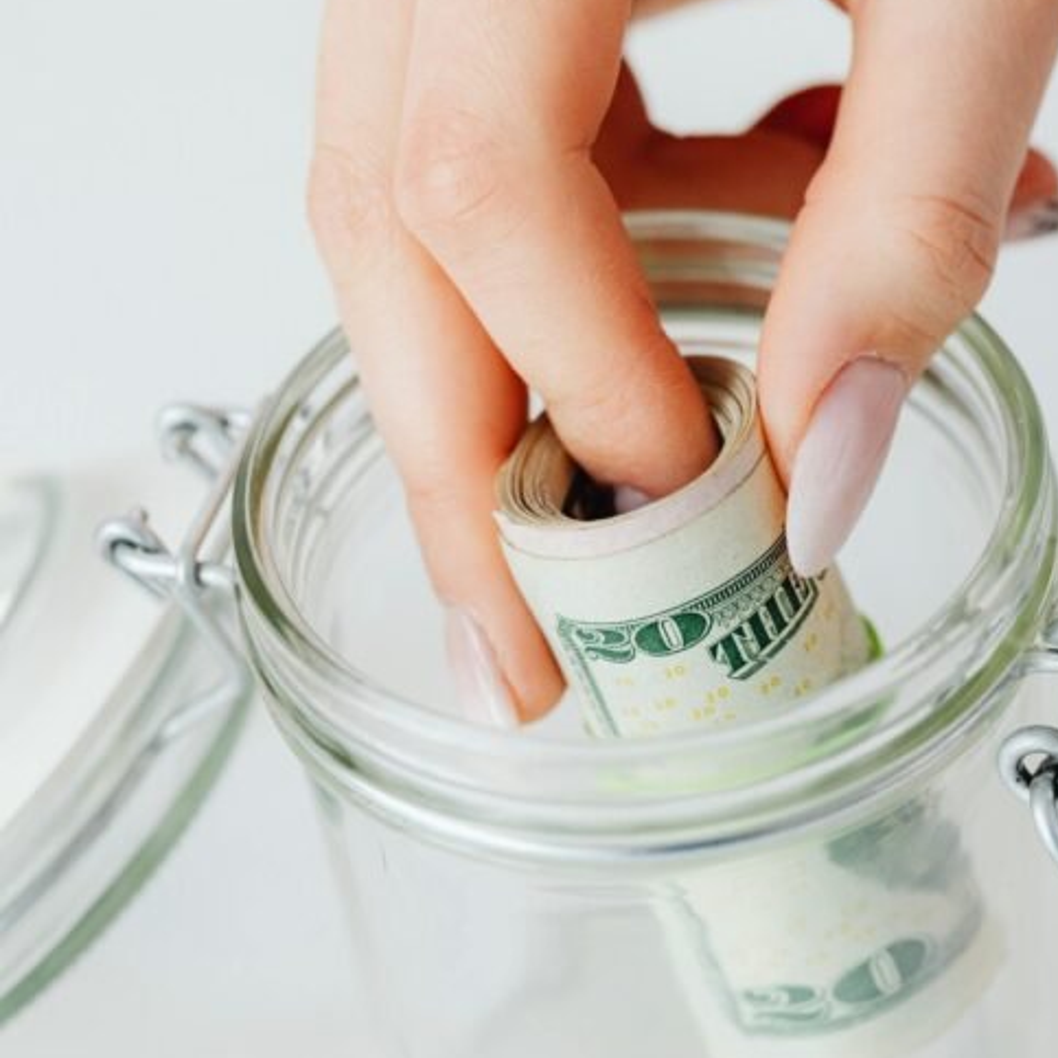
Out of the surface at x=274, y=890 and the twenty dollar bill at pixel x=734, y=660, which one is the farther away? The surface at x=274, y=890, I'd say.
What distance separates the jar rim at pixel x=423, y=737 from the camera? 35.6 cm, roughly.
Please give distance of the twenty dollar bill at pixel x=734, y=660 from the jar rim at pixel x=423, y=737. I'd say 3.6 cm.
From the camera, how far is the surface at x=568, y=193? Maybe 36.3 cm.
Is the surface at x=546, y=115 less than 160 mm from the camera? No.
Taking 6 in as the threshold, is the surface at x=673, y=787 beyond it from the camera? Yes.
